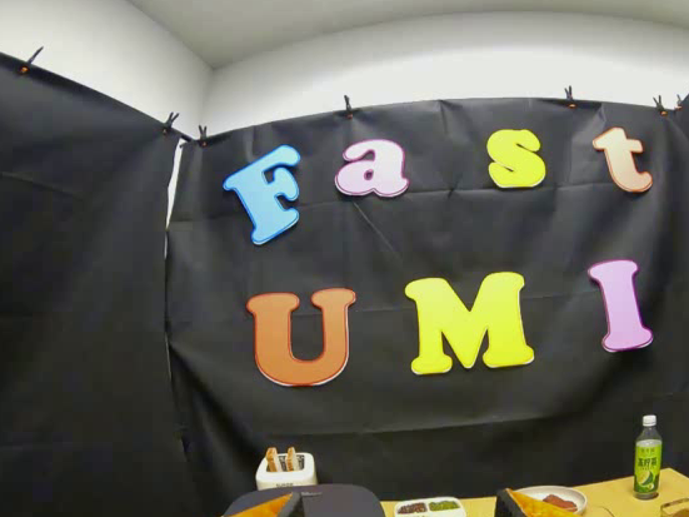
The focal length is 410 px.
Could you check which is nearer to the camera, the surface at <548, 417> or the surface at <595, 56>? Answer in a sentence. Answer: Between the surface at <548, 417> and the surface at <595, 56>, the lens is nearest to the surface at <548, 417>.
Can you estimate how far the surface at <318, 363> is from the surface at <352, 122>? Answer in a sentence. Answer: Going straight from the surface at <352, 122> to the surface at <318, 363> covers 89.9 cm.
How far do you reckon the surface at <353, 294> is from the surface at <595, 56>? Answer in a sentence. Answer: The straight-line distance between the surface at <353, 294> and the surface at <595, 56> is 158.5 cm.
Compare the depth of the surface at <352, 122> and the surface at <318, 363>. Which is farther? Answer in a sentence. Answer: Between the surface at <318, 363> and the surface at <352, 122>, the one that lies farther from the camera is the surface at <352, 122>.
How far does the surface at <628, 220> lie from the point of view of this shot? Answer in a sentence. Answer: The distance between the lens and the surface at <628, 220> is 97.1 cm.
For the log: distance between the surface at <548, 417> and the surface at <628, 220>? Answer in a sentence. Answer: The real-world distance between the surface at <548, 417> and the surface at <628, 220> is approximately 70.4 cm.
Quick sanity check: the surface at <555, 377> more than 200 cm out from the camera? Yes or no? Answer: no
